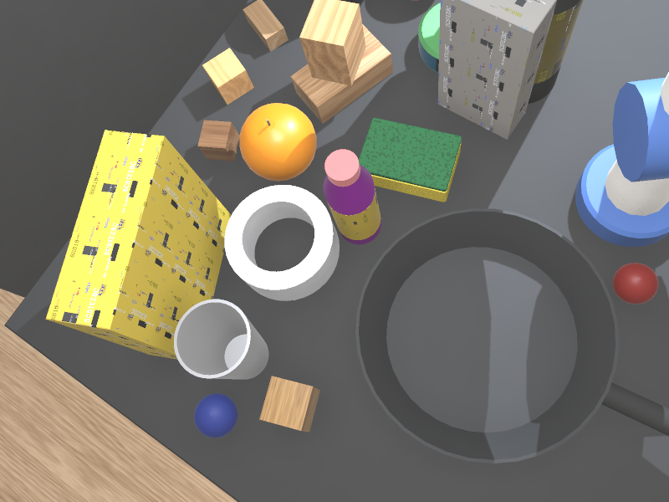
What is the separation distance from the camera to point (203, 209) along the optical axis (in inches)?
24.45

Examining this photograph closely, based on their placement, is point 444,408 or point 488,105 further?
point 488,105

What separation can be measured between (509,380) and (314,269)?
0.715 ft

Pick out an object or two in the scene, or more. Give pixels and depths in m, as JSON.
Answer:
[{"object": "ball", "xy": [635, 283], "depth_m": 0.579}]

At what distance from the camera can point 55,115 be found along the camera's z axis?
0.898 m

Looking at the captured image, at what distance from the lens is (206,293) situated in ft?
2.149

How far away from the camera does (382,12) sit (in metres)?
0.757

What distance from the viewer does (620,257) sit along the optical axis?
24.65 inches

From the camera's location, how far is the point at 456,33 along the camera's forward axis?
1.877 ft

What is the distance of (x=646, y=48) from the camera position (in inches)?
27.23

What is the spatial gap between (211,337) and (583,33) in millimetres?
535

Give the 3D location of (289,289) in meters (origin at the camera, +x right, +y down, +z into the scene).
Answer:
(-0.045, 0.039, 0.623)

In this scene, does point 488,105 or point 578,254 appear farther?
point 488,105

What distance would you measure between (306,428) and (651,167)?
380 millimetres

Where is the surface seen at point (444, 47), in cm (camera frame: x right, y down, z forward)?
(10.7, -19.8, 60.2)

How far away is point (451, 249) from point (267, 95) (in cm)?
29.1

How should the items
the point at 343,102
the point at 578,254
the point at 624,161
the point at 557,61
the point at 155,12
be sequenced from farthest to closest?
1. the point at 155,12
2. the point at 343,102
3. the point at 557,61
4. the point at 578,254
5. the point at 624,161

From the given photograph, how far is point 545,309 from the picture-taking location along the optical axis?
0.617 metres
